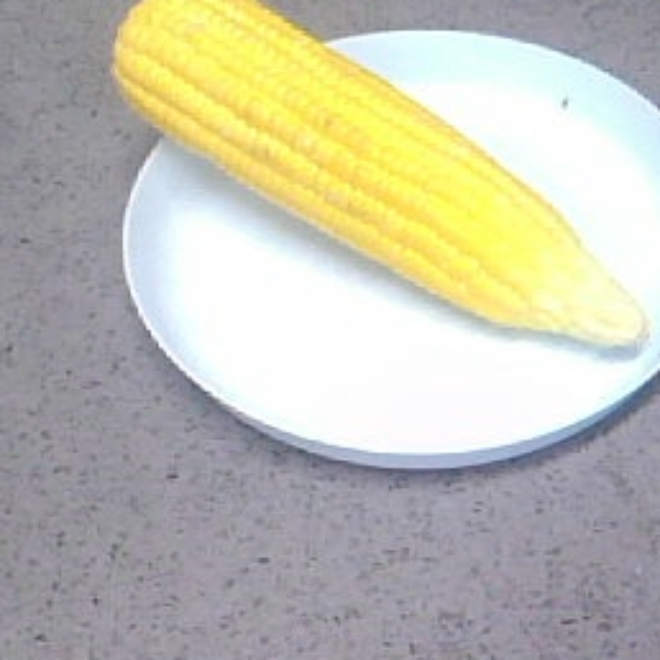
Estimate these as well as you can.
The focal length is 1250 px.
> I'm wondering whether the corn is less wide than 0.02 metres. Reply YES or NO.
NO
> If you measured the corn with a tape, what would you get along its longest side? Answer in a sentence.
The span of the corn along its longest direction is 0.179 metres.
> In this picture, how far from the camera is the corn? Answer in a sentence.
The photo places the corn at a depth of 0.360 metres.
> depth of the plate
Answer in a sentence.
The distance from the camera to the plate is 0.380 metres.
